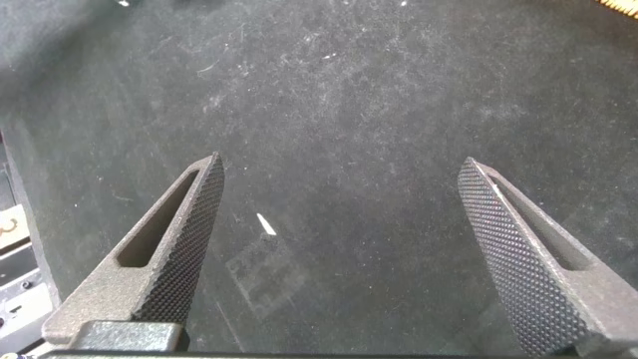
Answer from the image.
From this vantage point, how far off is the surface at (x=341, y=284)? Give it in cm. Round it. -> Somewhere near 21 centimeters.
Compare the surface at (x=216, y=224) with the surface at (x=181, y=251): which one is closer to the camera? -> The surface at (x=181, y=251), by the look of it.
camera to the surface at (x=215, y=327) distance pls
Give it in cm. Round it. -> Around 23 centimeters.
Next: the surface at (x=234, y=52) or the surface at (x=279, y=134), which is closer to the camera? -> That would be the surface at (x=279, y=134).
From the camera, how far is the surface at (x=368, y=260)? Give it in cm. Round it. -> Roughly 21 centimeters.
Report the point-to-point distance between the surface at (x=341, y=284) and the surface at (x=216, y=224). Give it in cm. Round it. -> The distance is about 11 centimeters.
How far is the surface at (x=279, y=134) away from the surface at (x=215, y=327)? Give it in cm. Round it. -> My estimate is 15 centimeters.
